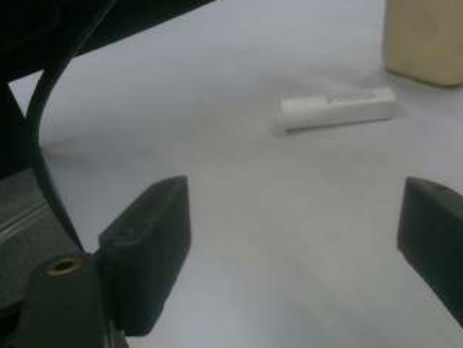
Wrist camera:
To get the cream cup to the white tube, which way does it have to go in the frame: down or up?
Down

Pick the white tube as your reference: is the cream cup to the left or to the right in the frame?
Right

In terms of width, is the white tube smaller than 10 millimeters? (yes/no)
No

